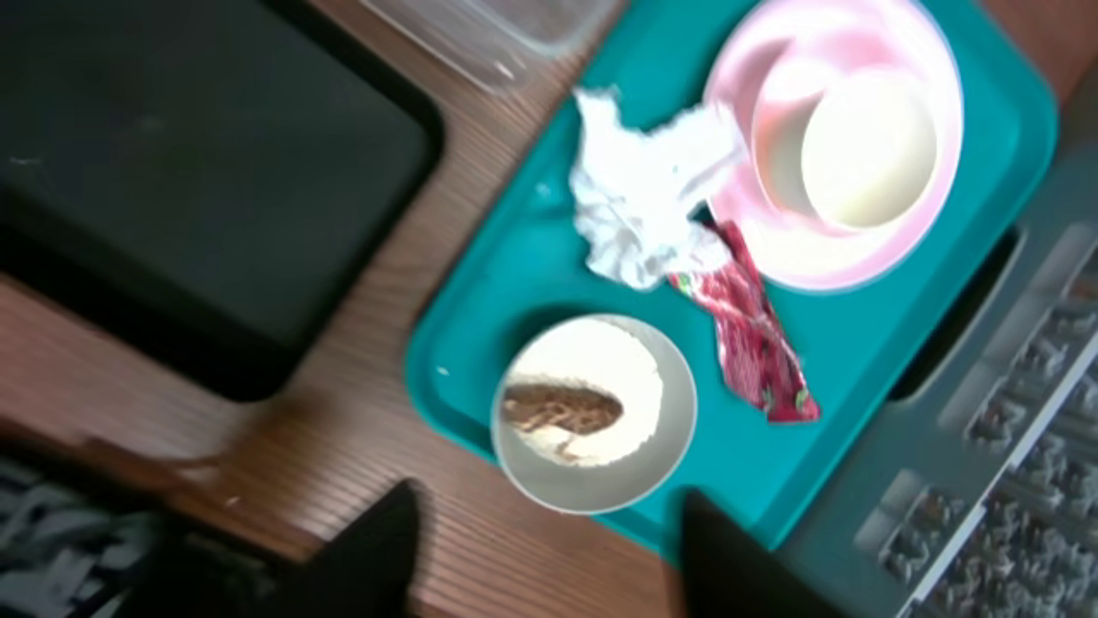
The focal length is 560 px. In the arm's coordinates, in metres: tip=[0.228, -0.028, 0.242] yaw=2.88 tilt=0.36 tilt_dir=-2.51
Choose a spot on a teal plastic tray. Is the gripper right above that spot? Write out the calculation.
Teal plastic tray: pixel (520, 285)
Spot straight below the gripper: (453, 296)
Offset right in the image ≈ 0.040 m
Offset up in the image ≈ 0.005 m
Image right, in the arm's axes = (cos(yaw), sin(yaw)) = (cos(2.88), sin(2.88)) = (-0.966, 0.259)
Image up, in the arm's axes = (-sin(yaw), cos(yaw)) = (-0.259, -0.966)
Move = offset right · image right + offset up · image up = 0.040 · (-0.966, 0.259) + 0.005 · (-0.259, -0.966) = (-0.040, 0.006) m
Goal = tip + move = (0.228, -0.028) + (-0.040, 0.006) = (0.188, -0.022) m
Distance to move = √((-0.040)² + 0.006²) = 0.040 m
Lined up (within 0.02 m)? 0.040 ≥ 0.02, so no
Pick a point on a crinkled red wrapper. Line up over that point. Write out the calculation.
Crinkled red wrapper: pixel (760, 363)
Spot straight below the gripper: (453, 296)
Offset right in the image ≈ 0.193 m
Offset up in the image ≈ -0.045 m
Image right, in the arm's axes = (cos(yaw), sin(yaw)) = (cos(2.88), sin(2.88)) = (-0.966, 0.259)
Image up, in the arm's axes = (-sin(yaw), cos(yaw)) = (-0.259, -0.966)
Move = offset right · image right + offset up · image up = 0.193 · (-0.966, 0.259) + (-0.045) · (-0.259, -0.966) = (-0.175, 0.093) m
Goal = tip + move = (0.228, -0.028) + (-0.175, 0.093) = (0.053, 0.065) m
Distance to move = √((-0.175)² + 0.093²) = 0.198 m
Lined up to begin with (within 0.02 m)? 0.198 ≥ 0.02, so no
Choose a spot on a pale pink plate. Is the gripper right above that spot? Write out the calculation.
Pale pink plate: pixel (810, 258)
Spot straight below the gripper: (453, 296)
Offset right in the image ≈ 0.229 m
Offset up in the image ≈ 0.022 m
Image right, in the arm's axes = (cos(yaw), sin(yaw)) = (cos(2.88), sin(2.88)) = (-0.966, 0.259)
Image up, in the arm's axes = (-sin(yaw), cos(yaw)) = (-0.259, -0.966)
Move = offset right · image right + offset up · image up = 0.229 · (-0.966, 0.259) + 0.022 · (-0.259, -0.966) = (-0.227, 0.038) m
Goal = tip + move = (0.228, -0.028) + (-0.227, 0.038) = (0.001, 0.010) m
Distance to move = √((-0.227)² + 0.038²) = 0.230 m
Lined up (within 0.02 m)? 0.230 ≥ 0.02, so no
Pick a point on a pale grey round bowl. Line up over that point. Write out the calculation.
Pale grey round bowl: pixel (570, 490)
Spot straight below the gripper: (453, 296)
Offset right in the image ≈ 0.065 m
Offset up in the image ≈ -0.116 m
Image right, in the arm's axes = (cos(yaw), sin(yaw)) = (cos(2.88), sin(2.88)) = (-0.966, 0.259)
Image up, in the arm's axes = (-sin(yaw), cos(yaw)) = (-0.259, -0.966)
Move = offset right · image right + offset up · image up = 0.065 · (-0.966, 0.259) + (-0.116) · (-0.259, -0.966) = (-0.033, 0.129) m
Goal = tip + move = (0.228, -0.028) + (-0.033, 0.129) = (0.195, 0.101) m
Distance to move = √((-0.033)² + 0.129²) = 0.133 m
Lined up to begin with (within 0.02 m)? 0.133 ≥ 0.02, so no
